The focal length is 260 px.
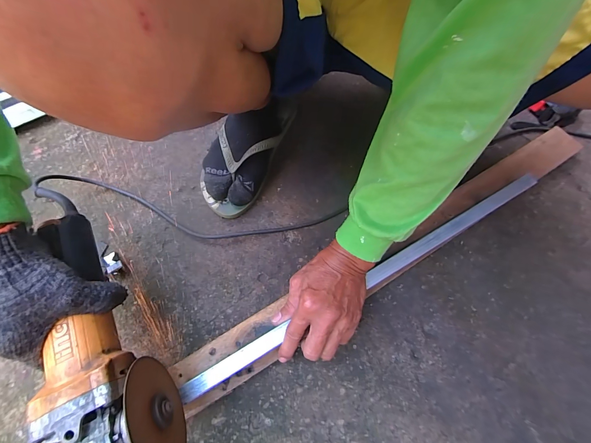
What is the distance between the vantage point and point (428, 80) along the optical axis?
20.3 cm

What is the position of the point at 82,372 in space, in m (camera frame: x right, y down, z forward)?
(-0.188, 0.133, 0.229)

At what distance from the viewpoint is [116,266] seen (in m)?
0.375

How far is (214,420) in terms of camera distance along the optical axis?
311 mm

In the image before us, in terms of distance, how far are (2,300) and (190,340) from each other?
19.0cm

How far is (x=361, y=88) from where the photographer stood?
54.6 cm

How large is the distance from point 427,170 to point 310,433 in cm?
32.0

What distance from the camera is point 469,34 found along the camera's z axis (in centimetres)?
17.0

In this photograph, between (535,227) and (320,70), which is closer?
(320,70)

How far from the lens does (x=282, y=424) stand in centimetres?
31.0

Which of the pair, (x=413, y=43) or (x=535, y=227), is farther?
(x=535, y=227)

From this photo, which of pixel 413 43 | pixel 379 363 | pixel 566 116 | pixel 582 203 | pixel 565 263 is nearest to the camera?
pixel 413 43

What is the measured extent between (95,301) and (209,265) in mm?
153

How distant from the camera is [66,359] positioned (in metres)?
0.232

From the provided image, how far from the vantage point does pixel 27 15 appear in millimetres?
74

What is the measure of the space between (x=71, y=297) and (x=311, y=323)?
0.233 meters

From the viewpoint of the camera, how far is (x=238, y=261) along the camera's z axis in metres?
0.390

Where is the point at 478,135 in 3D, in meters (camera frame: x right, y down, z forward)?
(0.138, -0.065, 0.196)

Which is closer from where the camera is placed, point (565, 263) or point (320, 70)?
point (320, 70)

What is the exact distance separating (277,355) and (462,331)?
249 mm

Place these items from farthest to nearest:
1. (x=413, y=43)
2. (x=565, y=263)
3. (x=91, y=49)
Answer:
(x=565, y=263) → (x=413, y=43) → (x=91, y=49)

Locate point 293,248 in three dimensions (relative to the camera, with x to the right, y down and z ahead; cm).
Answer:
(-0.4, 4.1, 40.1)

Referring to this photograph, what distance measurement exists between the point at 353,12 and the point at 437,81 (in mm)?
188
